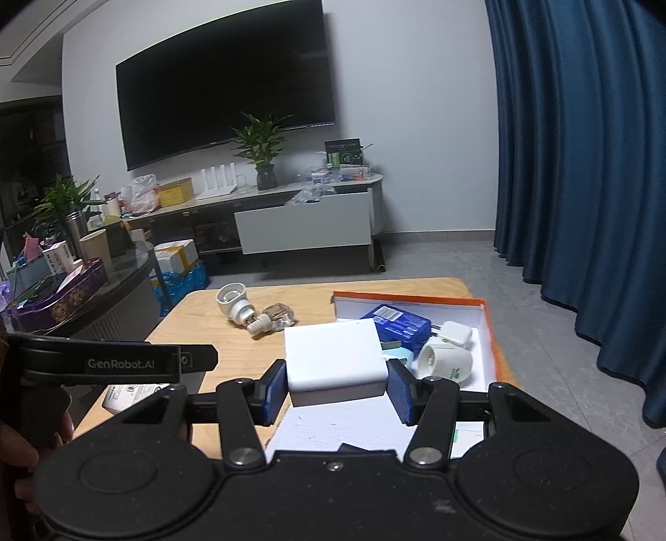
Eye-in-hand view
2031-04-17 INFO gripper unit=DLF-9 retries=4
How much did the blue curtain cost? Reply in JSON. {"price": null, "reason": "can't tell from the photo"}
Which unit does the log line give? The log line gives the unit as DLF-9.
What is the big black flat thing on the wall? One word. Television
Find the depth of the spot at (513, 141). 116.6 cm
The orange-rimmed box at (489, 329) — depth? 33.3 cm
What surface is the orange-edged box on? It is on a light wooden table.
What distance separates the spot at (262, 363) from the camera? 39.0 cm
Looking at this photo, is the white power brick at (335, 354) farther from the camera than the spot at (379, 300)? Reply YES or NO. NO
